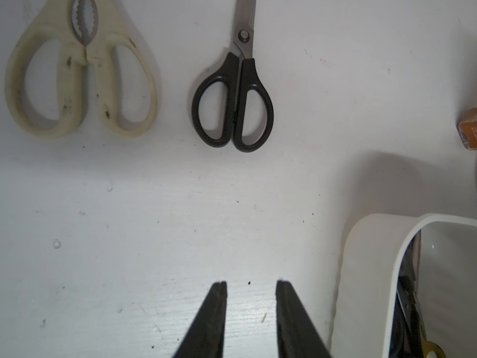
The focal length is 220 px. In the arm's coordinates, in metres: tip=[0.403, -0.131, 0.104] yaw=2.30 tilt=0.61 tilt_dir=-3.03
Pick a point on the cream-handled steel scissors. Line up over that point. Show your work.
Cream-handled steel scissors: pixel (51, 25)
Where the gripper would land: (212, 234)
Offset right in the image: about -0.102 m
Offset up in the image: about 0.135 m
Image right, in the arm's axes = (cos(yaw), sin(yaw)) = (cos(2.30), sin(2.30)) = (-0.666, 0.746)
Image up, in the arm's axes = (-sin(yaw), cos(yaw)) = (-0.746, -0.666)
Move = offset right * image right + offset up * image up = -0.102 * (-0.666, 0.746) + 0.135 * (-0.746, -0.666) = (-0.033, -0.166) m
New position = tip + move = (0.403, -0.131) + (-0.033, -0.166) = (0.370, -0.297) m
Distance to move = sqrt((-0.033)^2 + (-0.166)^2) = 0.169 m
Lined up already (within 0.02 m)? 0.169 >= 0.02, so no
